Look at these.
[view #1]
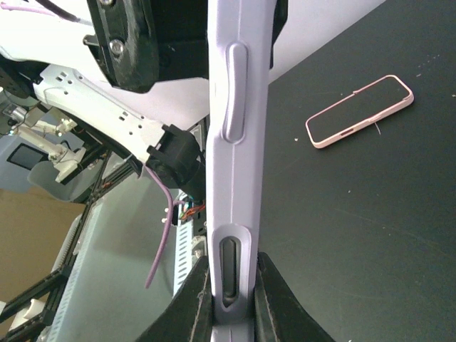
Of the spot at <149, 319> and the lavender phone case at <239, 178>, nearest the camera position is the lavender phone case at <239, 178>.
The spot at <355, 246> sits 31.3 centimeters from the camera.
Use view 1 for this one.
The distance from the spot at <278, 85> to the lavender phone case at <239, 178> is 64.2 centimeters.
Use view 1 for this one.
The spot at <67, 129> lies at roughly 121.4 centimeters from the camera.
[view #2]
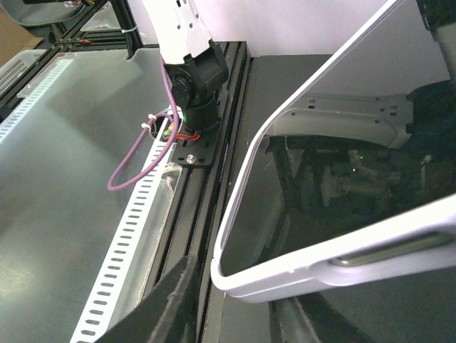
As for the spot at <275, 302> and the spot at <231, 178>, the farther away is the spot at <231, 178>.
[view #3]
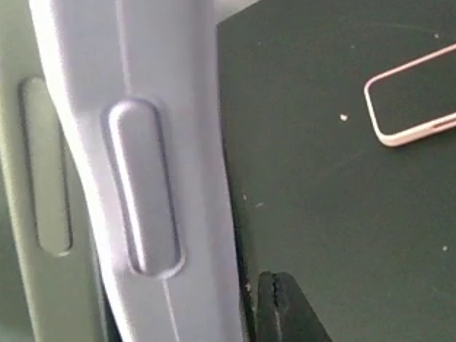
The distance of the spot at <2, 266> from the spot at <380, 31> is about 47.8 centimeters.
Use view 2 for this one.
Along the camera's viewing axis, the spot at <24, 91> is 68.8 centimeters out.
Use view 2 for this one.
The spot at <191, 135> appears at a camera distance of 48.6 centimeters.
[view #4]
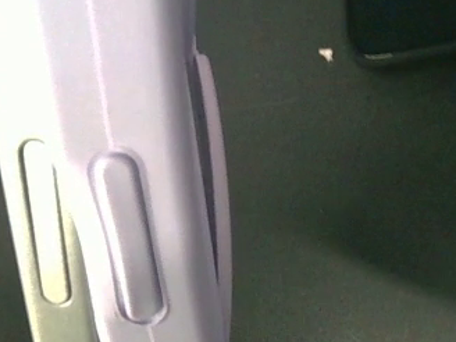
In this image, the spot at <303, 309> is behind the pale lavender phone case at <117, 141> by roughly 16.6 centimeters.
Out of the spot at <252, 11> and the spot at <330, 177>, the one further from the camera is the spot at <252, 11>.
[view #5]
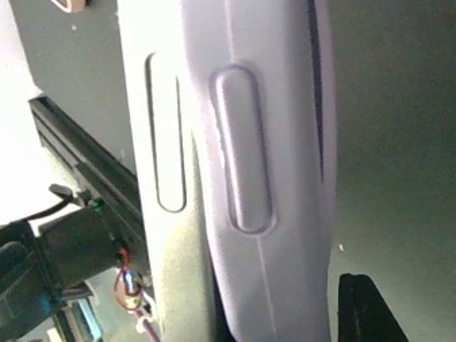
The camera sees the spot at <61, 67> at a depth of 52.6 centimeters.
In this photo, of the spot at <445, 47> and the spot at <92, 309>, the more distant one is the spot at <92, 309>.
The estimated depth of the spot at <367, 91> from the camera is 16.6 centimeters.
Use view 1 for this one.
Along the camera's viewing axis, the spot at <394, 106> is 38.6 centimeters out.
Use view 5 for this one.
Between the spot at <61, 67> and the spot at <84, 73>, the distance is 7.8 centimeters.
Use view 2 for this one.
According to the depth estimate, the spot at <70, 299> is 35.2 centimeters from the camera.
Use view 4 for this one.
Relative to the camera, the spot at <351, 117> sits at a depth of 21.2 centimeters.
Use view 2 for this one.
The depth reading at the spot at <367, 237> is 4.3 centimeters.
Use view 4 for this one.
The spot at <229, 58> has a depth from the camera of 24.9 centimeters.
